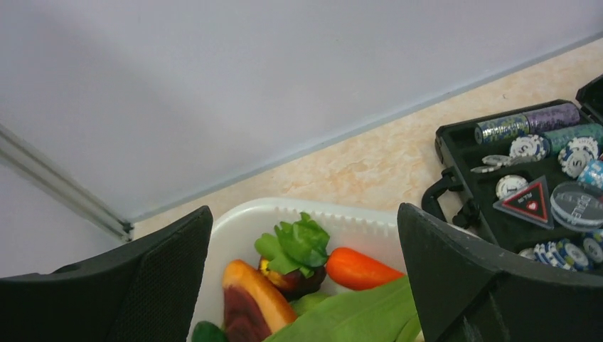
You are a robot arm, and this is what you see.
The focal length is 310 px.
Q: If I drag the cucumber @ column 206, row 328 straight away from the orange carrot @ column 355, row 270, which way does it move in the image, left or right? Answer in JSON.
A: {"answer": "left"}
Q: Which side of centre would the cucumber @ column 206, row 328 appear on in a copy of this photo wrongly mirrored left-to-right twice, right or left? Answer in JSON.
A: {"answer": "left"}
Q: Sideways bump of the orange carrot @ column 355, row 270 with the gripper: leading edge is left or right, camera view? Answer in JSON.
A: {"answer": "right"}
